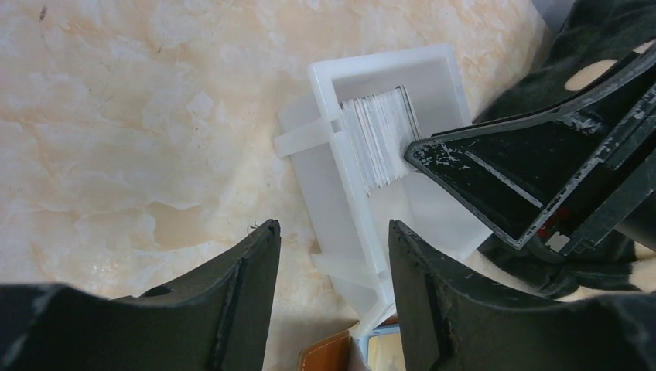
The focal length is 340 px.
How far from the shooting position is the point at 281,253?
24.3cm

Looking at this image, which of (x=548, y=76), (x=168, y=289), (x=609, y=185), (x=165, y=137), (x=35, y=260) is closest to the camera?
(x=168, y=289)

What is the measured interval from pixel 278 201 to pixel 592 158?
0.183 metres

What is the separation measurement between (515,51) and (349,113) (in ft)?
1.165

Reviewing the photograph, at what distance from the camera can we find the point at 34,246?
17.0cm

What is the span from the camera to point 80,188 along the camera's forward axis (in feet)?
0.597

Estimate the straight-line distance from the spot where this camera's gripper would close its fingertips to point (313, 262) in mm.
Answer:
115

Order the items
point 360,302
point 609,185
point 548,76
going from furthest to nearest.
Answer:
point 548,76, point 360,302, point 609,185

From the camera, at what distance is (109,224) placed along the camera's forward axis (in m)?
0.188

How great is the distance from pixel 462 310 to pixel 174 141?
19.7 centimetres

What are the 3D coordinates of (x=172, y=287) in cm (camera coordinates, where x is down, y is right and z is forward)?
(2.3, -3.7, 7.6)

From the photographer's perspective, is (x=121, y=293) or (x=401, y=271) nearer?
(x=401, y=271)

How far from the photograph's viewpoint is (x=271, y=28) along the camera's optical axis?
0.813ft

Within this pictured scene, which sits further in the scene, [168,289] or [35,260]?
[35,260]

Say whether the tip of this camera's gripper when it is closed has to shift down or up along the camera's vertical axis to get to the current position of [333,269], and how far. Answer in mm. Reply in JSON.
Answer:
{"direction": "down", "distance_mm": 40}

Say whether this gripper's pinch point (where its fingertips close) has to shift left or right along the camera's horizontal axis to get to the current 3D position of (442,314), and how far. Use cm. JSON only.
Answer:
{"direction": "right", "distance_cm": 2.6}

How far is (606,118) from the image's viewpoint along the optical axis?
138 mm

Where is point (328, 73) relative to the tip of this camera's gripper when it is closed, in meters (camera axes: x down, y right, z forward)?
(-0.079, -0.003, 0.029)

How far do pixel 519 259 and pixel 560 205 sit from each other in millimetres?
211

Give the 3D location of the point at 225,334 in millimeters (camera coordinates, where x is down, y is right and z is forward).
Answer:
(35, -25, 77)

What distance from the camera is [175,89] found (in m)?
0.211

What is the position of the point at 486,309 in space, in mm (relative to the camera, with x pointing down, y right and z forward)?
(21, 26, 56)

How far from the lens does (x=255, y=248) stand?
107 millimetres

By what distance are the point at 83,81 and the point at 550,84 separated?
43.0cm

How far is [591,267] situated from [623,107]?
245mm

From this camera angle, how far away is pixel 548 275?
1.081ft

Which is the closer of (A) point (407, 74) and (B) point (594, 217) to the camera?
(B) point (594, 217)
